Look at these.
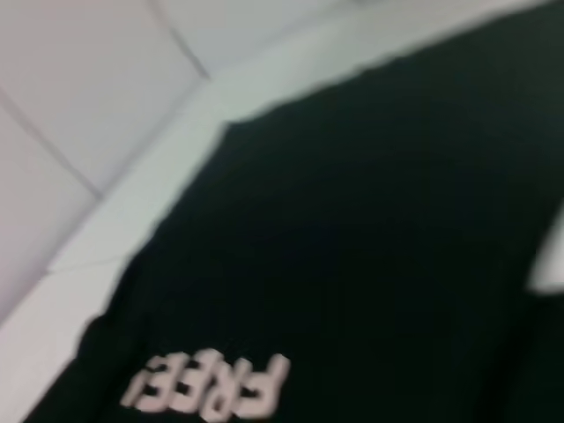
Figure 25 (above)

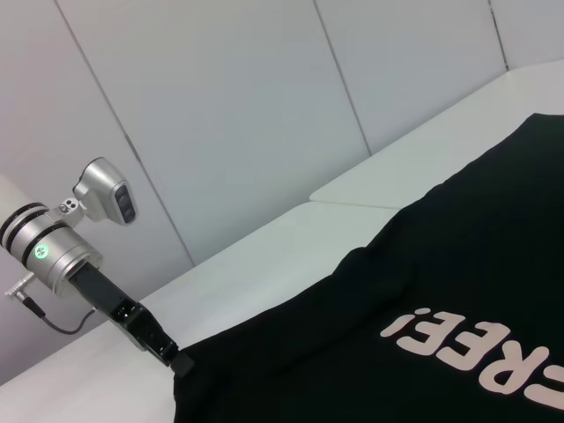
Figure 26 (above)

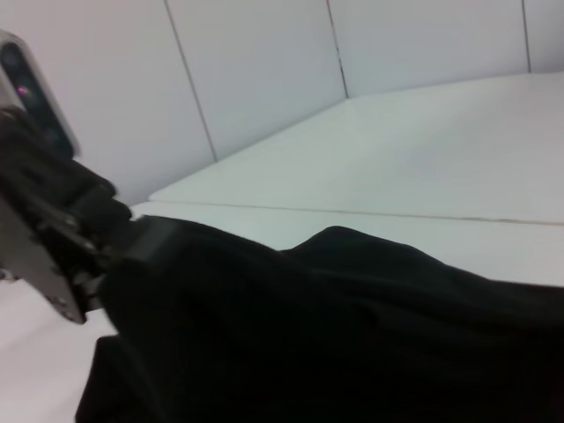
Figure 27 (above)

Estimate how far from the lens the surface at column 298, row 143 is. approx. 94 centimeters
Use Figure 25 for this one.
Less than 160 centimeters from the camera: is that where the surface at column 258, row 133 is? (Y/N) Y
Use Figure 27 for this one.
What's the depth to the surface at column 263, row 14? approx. 103 centimeters
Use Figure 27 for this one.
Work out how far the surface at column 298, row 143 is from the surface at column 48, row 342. approx. 58 centimeters
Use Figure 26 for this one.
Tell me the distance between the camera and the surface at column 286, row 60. approx. 92 centimeters
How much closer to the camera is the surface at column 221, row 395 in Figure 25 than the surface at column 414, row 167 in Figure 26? 43 centimeters
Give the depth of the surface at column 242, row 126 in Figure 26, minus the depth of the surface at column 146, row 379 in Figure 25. 43 centimeters
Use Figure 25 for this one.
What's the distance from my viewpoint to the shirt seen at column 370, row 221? approx. 45 centimeters
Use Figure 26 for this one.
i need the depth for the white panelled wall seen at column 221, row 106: approx. 89 centimeters
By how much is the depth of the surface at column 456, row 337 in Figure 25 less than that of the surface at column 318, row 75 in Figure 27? 82 centimeters
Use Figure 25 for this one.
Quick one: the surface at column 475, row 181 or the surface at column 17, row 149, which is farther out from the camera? the surface at column 17, row 149
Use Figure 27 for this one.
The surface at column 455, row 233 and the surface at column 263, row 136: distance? approx. 66 centimeters
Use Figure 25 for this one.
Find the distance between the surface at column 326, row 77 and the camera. approx. 79 centimeters
